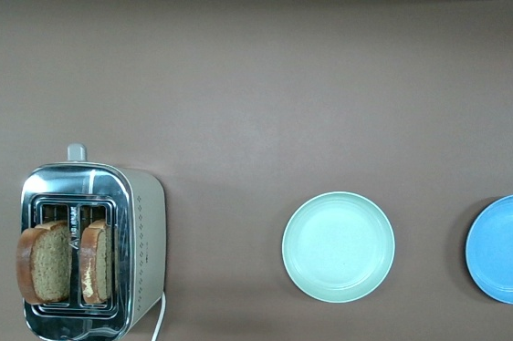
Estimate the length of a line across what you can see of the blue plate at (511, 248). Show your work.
Real size ≈ 18.9 cm
Opposite edges: (503, 197), (503, 302)
Size in the image = 302 - 197 = 105 px
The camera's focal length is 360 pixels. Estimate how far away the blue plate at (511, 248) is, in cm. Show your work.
Depth = focal length * real size / size in the image = 360 * 18.9 / 105 = 64.8 cm
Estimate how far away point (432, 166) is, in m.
0.629
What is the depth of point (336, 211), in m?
0.634
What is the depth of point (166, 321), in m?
0.665
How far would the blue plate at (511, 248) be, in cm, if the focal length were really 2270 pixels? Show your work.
Depth = focal length * real size / size in the image = 2270 * 18.9 / 105 = 408.6 cm
